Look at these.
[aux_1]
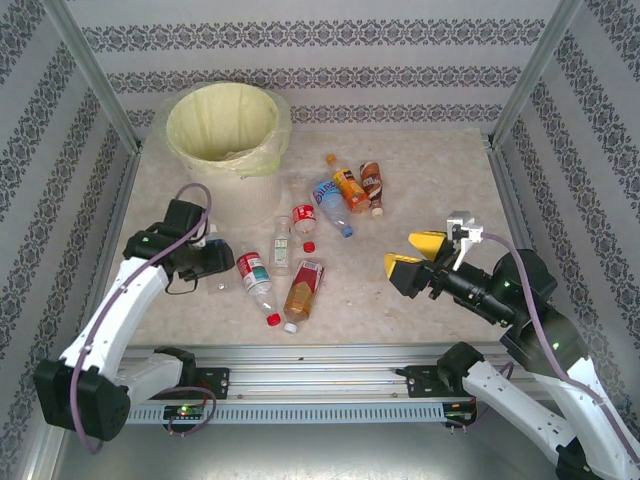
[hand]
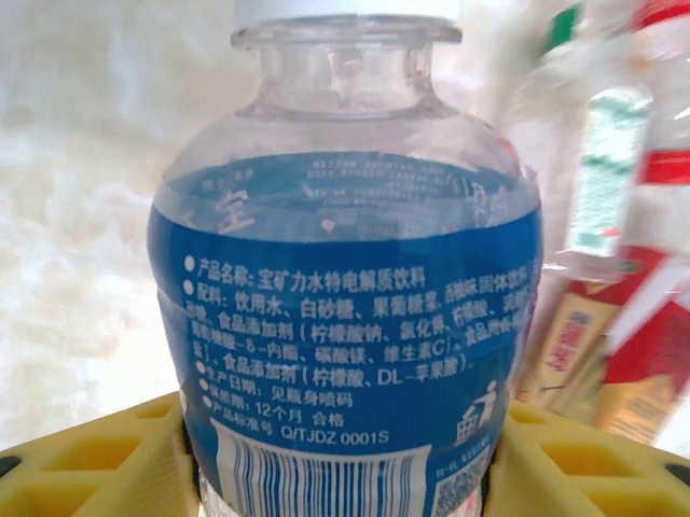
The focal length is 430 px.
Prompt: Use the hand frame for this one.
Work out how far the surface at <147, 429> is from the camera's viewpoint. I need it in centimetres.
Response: About 7.3 cm.

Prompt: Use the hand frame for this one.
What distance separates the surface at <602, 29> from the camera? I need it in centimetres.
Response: About 24.2 cm.

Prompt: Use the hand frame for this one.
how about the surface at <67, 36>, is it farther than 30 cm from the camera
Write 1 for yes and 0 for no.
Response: 0

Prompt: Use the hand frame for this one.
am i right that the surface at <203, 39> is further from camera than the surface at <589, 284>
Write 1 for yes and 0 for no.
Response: 0

